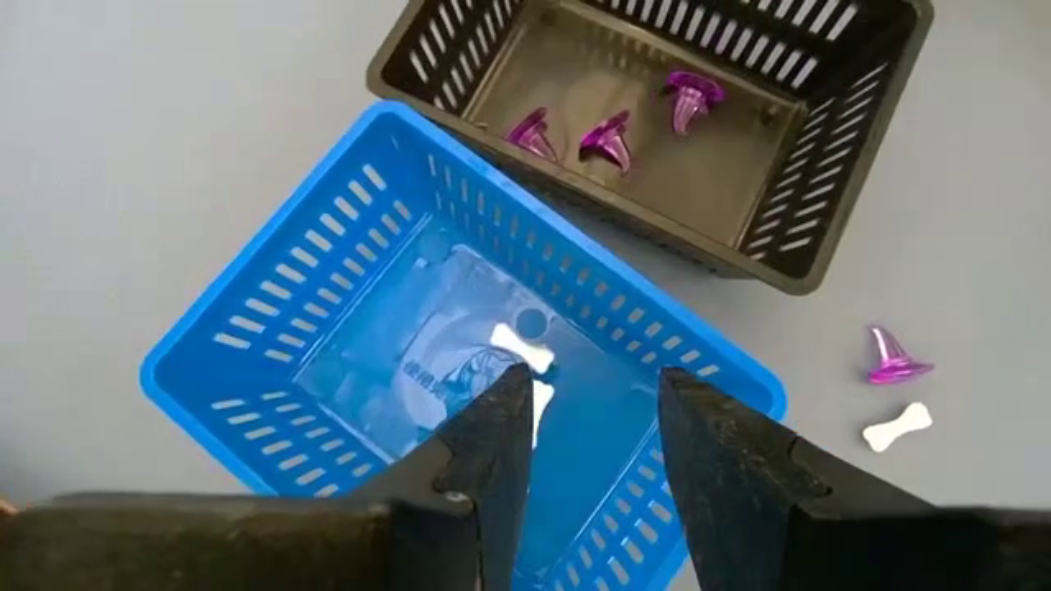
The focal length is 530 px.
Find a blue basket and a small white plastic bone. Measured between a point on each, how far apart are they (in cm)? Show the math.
Blue basket: at (325, 352), depth ≈ 20.7 cm
Small white plastic bone: at (881, 435), depth ≈ 19.9 cm
Offset in the image plane ≈ 21.4 cm
Depth offset = 20.7 − 19.9 = 0.8 cm
Total distance = √(offset in the image plane² + depth offset²) = √(21.4² + 0.8²) = 21.4 cm
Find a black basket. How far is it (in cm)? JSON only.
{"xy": [734, 191], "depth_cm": 21.8}
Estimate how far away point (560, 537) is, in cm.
19.6
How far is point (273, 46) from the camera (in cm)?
23.3
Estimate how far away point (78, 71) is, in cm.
23.1
